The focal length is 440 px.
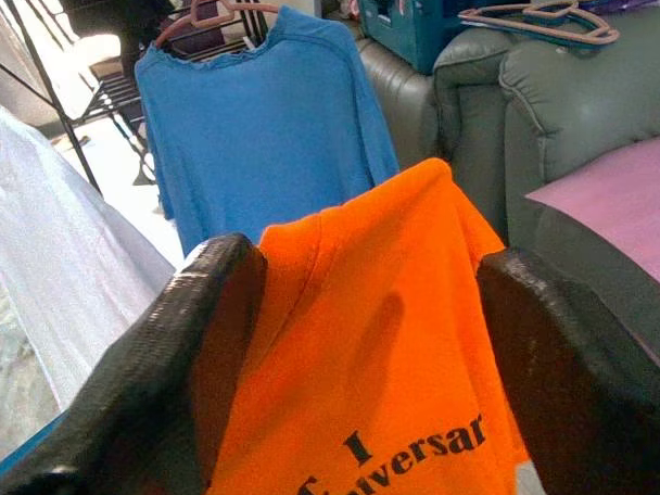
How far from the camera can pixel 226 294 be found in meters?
0.075

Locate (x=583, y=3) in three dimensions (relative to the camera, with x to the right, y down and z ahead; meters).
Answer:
(0.444, -0.427, 0.755)

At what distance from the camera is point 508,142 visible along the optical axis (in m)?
0.854

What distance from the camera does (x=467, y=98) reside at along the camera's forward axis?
0.925 metres

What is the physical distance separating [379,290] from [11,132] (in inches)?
22.40

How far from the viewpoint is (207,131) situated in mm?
683

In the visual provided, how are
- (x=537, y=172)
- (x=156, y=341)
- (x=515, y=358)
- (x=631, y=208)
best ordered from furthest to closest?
(x=537, y=172)
(x=631, y=208)
(x=515, y=358)
(x=156, y=341)

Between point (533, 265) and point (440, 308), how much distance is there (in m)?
0.054

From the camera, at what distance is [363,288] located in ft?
0.396

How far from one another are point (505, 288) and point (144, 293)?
593 mm

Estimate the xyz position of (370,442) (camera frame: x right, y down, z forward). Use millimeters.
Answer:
(13, 61, 138)

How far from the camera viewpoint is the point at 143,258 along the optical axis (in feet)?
1.919

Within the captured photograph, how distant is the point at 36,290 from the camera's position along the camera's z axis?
2.280 feet

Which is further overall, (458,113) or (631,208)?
(458,113)

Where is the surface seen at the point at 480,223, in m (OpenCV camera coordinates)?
(0.049, -0.008, 0.141)

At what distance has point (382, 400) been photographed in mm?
135

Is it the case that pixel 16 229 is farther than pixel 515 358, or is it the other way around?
pixel 16 229

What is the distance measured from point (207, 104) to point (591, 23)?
63.7 cm

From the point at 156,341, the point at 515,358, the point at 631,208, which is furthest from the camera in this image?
the point at 631,208

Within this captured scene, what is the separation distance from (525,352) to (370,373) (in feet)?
0.190

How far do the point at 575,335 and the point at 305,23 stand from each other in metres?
0.582

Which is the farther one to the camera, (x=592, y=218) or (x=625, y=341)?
(x=592, y=218)

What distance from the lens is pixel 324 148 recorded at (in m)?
0.657
